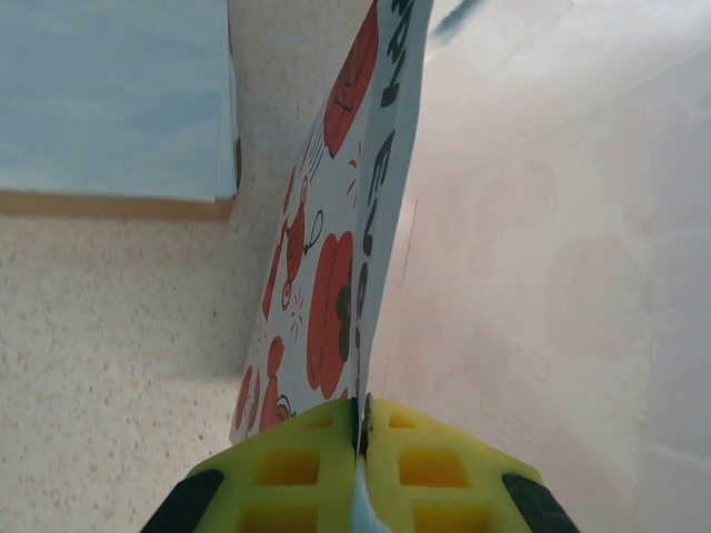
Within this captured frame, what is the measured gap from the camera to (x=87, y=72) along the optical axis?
34.1 cm

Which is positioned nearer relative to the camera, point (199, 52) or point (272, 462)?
point (272, 462)

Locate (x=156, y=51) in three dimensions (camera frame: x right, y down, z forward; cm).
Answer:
(-17.1, -18.4, 36.7)

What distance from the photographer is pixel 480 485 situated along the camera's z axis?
0.059 m

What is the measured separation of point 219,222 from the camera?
1.356 ft

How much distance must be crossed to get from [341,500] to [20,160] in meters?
0.364

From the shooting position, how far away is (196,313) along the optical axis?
1.267ft

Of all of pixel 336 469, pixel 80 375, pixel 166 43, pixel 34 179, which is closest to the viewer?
pixel 336 469

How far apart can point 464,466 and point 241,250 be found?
14.79 inches

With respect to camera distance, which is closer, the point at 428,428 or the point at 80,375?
the point at 428,428

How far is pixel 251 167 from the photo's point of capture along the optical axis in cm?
44.0

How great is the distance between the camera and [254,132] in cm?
45.1

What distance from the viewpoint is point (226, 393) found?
14.95 inches

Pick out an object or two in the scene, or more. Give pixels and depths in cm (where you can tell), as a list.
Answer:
- printed paper (332, 290)
- tan box (111, 101): 34.3 cm

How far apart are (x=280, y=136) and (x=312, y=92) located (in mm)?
72

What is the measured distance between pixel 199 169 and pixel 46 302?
0.163m

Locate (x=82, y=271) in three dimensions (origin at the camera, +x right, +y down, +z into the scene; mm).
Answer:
(-229, 5, 360)

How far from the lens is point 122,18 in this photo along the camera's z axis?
1.190 ft
